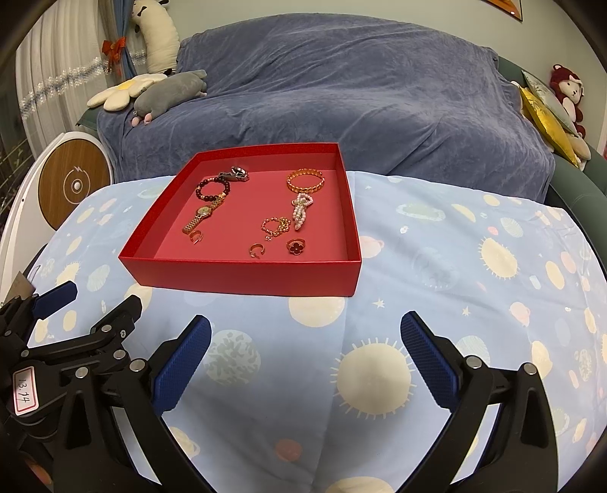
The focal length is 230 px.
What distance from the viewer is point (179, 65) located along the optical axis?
1.042 m

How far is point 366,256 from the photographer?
240 millimetres

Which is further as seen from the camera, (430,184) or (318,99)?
(318,99)

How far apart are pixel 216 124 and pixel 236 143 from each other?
11.4 cm

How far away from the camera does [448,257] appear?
22.7 cm

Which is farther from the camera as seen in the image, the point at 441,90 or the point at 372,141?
the point at 441,90

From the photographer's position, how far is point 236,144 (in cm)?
77.8

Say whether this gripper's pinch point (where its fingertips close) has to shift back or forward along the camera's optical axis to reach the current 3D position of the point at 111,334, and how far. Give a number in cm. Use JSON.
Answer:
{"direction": "back", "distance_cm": 4.6}

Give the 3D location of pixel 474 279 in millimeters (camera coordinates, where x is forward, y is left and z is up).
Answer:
(205, -188, -36)

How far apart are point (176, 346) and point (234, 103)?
0.990 meters

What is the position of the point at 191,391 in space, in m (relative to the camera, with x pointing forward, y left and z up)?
(0.148, 0.092, -0.119)

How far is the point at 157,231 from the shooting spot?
0.257m

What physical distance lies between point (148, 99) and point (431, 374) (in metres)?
1.300

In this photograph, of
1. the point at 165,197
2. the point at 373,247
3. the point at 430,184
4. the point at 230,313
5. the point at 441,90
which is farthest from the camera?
the point at 441,90

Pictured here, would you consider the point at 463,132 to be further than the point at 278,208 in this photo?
Yes

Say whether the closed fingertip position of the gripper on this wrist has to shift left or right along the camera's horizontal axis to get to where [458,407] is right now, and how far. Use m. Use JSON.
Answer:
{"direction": "right", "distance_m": 0.042}

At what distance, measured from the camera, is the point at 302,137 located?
73.4cm

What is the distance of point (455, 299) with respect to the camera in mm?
193

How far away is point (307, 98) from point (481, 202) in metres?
0.715

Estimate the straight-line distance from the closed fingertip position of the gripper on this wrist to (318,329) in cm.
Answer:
6.9

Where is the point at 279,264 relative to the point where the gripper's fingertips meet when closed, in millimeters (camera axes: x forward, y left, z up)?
(48, 19, 22)

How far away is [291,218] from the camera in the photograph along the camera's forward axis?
28.8 centimetres

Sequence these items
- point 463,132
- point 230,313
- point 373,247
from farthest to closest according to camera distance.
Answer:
point 463,132 → point 373,247 → point 230,313

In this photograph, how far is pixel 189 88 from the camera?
907mm

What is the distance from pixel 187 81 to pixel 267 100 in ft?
1.834

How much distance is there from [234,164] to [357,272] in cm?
28.9

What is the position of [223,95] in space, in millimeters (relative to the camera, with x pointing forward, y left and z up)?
(918, 389, 734)
